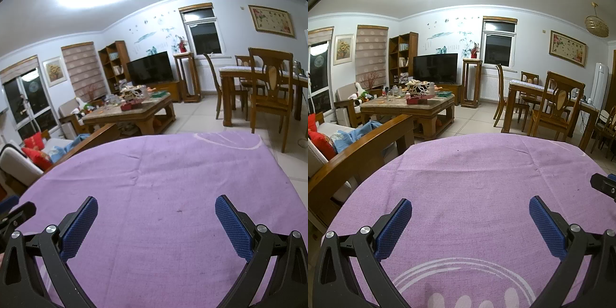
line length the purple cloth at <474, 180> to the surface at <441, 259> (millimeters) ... 128
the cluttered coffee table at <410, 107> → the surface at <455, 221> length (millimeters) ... 1570
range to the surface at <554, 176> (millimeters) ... 233
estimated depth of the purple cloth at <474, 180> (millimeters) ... 222
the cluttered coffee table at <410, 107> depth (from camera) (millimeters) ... 1502
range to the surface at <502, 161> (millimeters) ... 259
